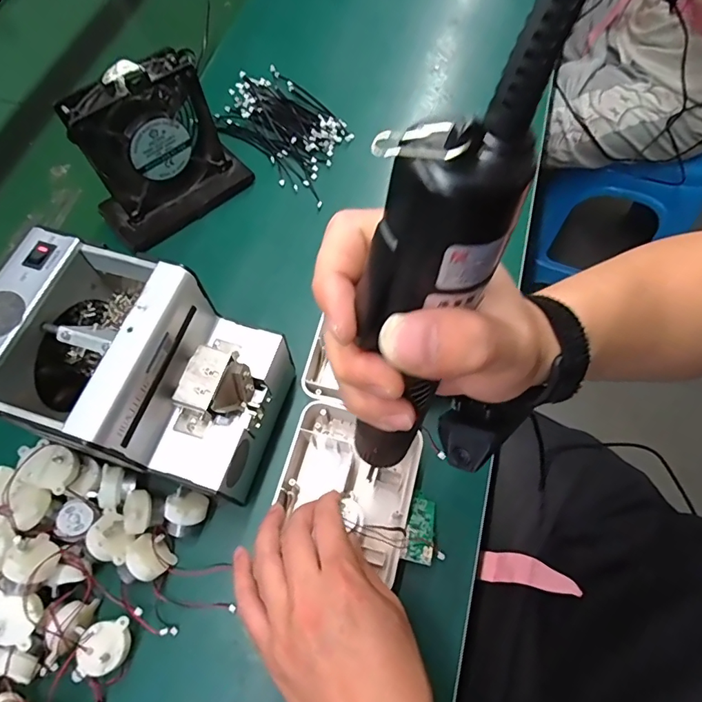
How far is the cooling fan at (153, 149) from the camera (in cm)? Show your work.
Endpoints: (115, 62), (195, 221)
Real size ≈ 17.6 cm
Size in pixels = √((195 - 115)² + (221 - 62)²) = 178 px
Focal length ≈ 470 px
Distance from the camera = focal length × real size / size in pixels = 470 × 17.6 / 178 = 46.5 cm
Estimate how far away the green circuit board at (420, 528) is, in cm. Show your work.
Endpoints: (420, 491), (409, 562)
Real size ≈ 5.4 cm
Size in pixels = √((420 - 409)² + (562 - 491)²) = 72 px
Distance from the camera = focal length × real size / size in pixels = 470 × 5.4 / 72 = 35.2 cm
